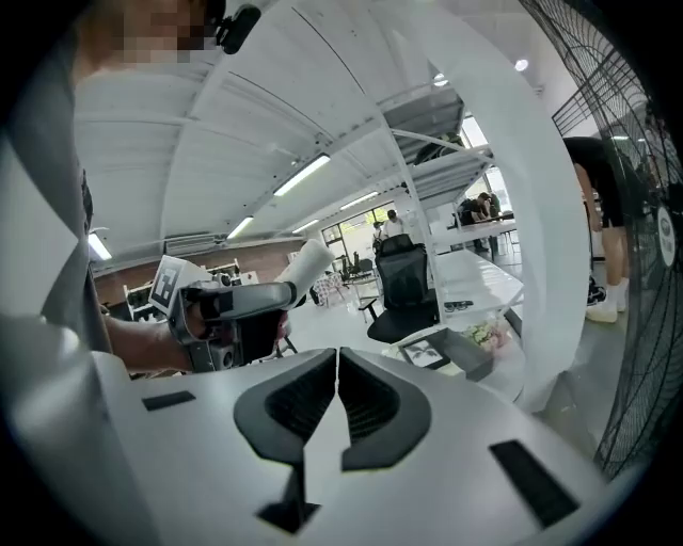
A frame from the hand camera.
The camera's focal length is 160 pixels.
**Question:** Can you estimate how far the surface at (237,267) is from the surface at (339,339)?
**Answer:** Approximately 4.108 metres

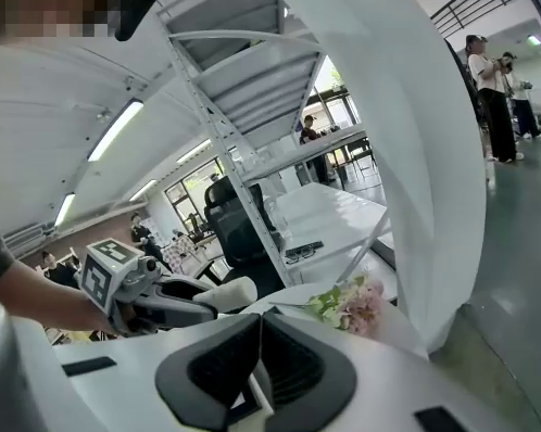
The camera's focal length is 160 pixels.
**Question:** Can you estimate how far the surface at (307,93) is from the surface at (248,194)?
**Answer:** Approximately 0.992 metres

